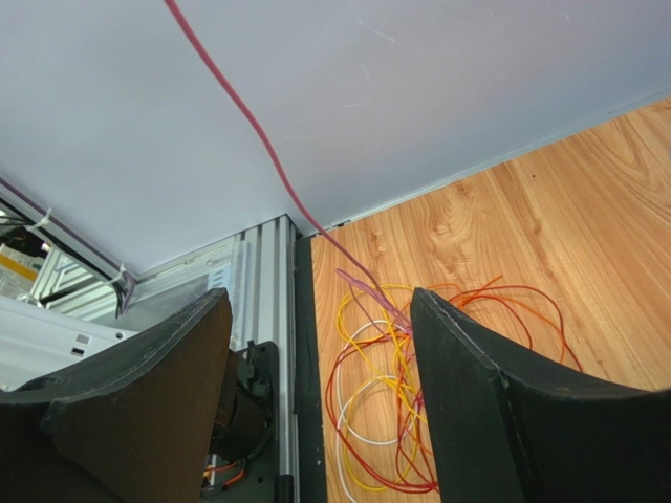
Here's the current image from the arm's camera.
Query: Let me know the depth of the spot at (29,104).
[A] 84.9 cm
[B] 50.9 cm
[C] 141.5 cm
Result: B
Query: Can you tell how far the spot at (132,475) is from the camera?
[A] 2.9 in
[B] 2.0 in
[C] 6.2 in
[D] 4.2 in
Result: A
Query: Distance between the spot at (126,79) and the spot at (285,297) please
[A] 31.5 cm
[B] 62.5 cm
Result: A
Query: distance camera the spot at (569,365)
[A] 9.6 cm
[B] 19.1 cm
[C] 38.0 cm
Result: C
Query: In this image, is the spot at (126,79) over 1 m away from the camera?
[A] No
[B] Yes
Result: A
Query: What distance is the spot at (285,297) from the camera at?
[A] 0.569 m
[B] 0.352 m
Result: A
